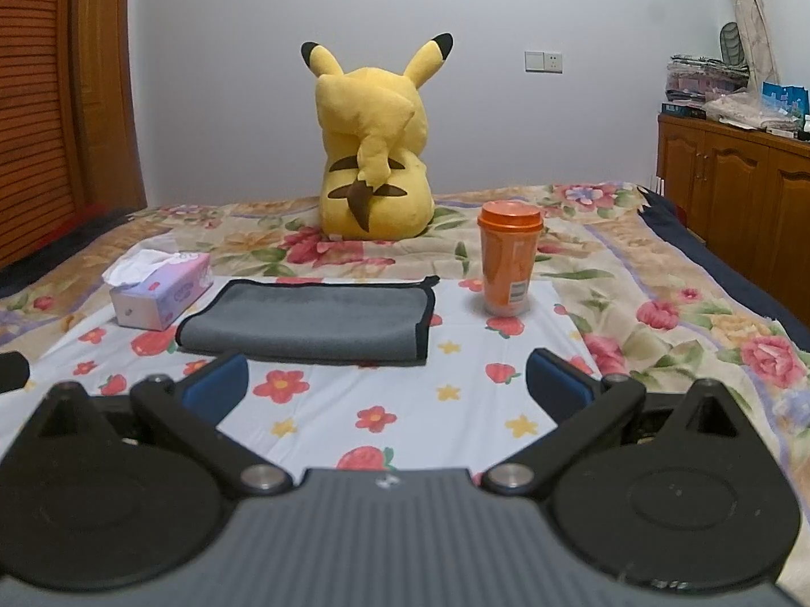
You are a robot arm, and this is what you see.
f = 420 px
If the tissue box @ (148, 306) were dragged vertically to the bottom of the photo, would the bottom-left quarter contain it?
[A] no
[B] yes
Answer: B
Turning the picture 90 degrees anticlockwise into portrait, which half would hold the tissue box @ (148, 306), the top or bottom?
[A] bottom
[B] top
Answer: A
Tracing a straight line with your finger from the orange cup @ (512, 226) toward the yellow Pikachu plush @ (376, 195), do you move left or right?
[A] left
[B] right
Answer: A
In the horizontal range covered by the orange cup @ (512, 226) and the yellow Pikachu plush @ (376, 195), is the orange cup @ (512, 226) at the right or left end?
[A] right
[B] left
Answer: A
